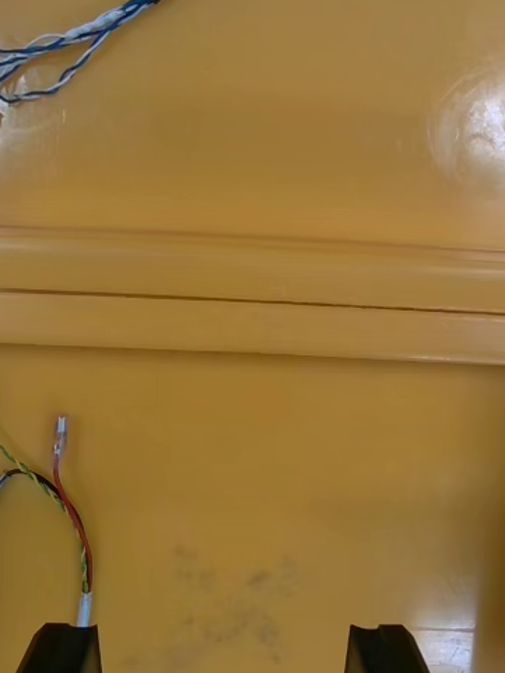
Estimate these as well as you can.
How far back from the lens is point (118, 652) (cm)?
24.6 cm, roughly.
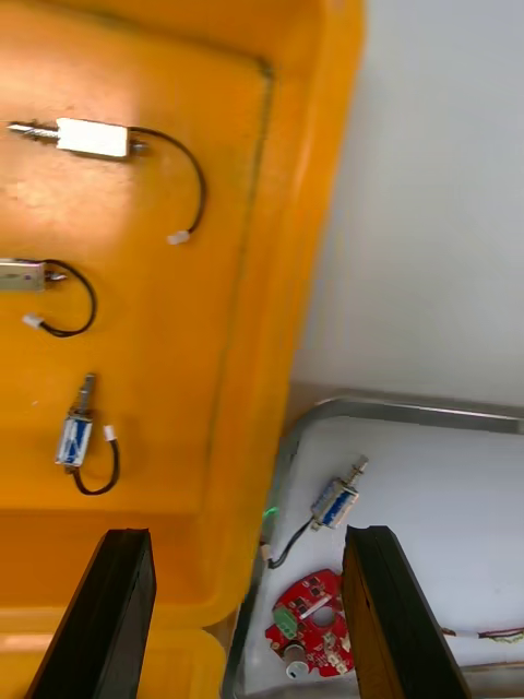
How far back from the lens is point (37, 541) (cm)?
24.2 cm, roughly.
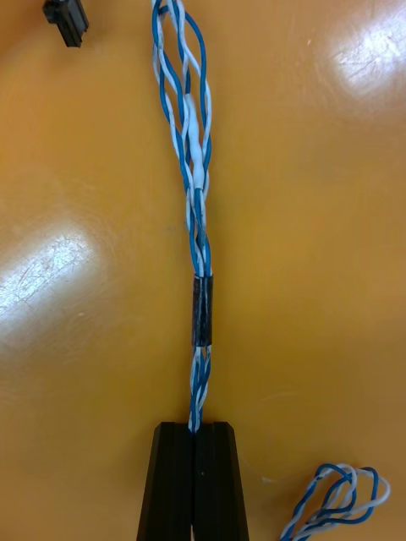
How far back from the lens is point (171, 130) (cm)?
8.4 cm, roughly.
